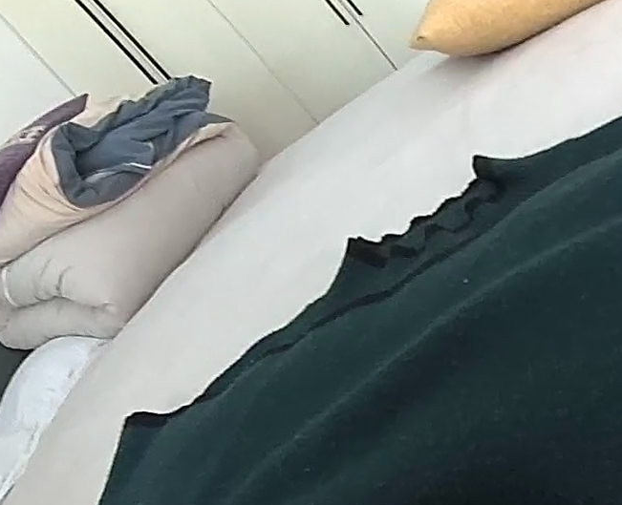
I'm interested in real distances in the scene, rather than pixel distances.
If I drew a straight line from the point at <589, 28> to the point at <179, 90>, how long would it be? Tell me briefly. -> Best guess: 1135 millimetres.
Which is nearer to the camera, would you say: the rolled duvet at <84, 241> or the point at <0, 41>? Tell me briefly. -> The rolled duvet at <84, 241> sits closer.
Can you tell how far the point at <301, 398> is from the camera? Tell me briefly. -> Around 232 millimetres.
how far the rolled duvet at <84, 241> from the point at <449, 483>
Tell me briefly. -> It comes to 1133 millimetres.
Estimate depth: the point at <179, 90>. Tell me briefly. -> Around 1435 millimetres.
